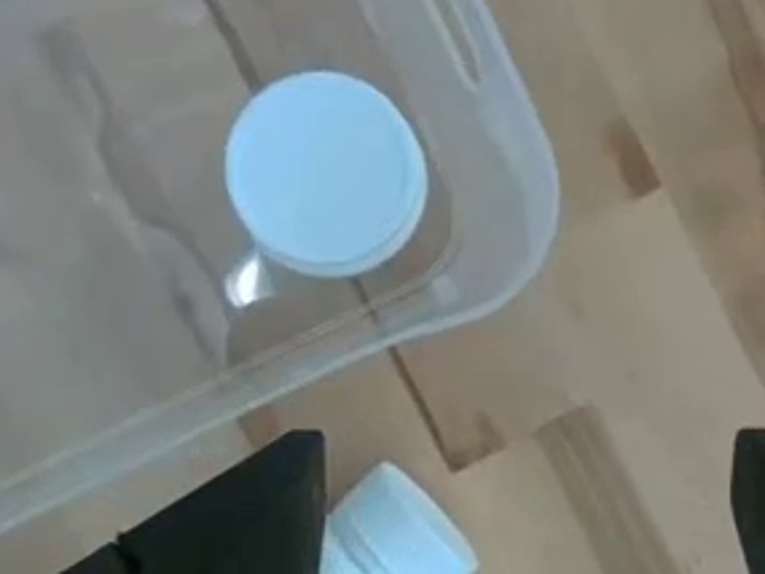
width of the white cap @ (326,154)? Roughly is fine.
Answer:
Roughly 3 cm.
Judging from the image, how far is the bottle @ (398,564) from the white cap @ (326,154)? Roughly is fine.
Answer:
Roughly 10 cm.
